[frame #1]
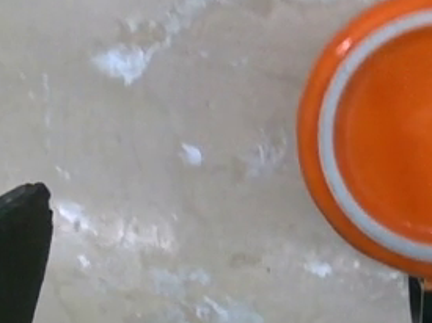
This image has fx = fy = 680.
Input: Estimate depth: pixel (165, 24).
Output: 28 centimetres
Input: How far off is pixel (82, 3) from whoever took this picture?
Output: 29 centimetres
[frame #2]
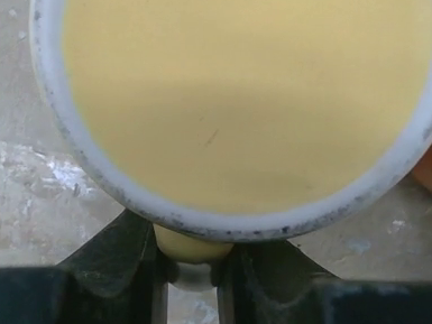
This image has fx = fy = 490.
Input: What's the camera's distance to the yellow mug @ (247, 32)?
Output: 7 centimetres
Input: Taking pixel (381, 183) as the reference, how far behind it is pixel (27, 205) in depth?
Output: 11 centimetres
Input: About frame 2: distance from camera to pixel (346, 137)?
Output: 7 centimetres
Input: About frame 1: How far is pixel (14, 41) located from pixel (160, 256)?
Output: 11 centimetres
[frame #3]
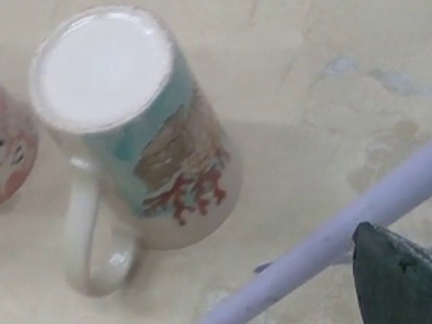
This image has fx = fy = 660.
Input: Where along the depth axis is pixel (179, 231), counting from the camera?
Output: 39 centimetres
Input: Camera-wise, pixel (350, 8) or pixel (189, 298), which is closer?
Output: Pixel (189, 298)
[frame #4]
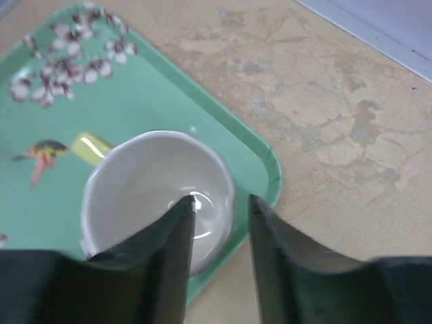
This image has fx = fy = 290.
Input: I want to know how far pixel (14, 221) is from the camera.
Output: 28 centimetres
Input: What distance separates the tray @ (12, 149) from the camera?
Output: 30 centimetres
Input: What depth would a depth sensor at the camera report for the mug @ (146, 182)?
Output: 17 centimetres
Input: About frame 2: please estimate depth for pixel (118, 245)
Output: 9 centimetres
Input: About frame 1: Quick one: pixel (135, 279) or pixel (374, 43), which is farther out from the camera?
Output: Pixel (135, 279)
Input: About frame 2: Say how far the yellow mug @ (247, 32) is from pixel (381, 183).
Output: 3 centimetres
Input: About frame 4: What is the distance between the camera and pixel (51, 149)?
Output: 29 centimetres
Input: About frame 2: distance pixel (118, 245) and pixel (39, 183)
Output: 10 centimetres
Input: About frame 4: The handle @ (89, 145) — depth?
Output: 28 centimetres
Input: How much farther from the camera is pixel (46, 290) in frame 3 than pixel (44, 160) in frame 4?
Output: 12 centimetres
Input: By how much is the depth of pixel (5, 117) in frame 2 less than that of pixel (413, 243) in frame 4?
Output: 7 centimetres
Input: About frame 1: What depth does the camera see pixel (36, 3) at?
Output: 29 centimetres
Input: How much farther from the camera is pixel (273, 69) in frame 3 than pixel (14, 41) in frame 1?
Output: 16 centimetres
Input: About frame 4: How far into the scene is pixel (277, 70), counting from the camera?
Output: 30 centimetres
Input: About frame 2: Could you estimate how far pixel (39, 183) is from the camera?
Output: 18 centimetres
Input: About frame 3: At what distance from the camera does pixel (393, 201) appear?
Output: 21 centimetres
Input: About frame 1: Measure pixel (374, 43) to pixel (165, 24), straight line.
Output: 12 centimetres
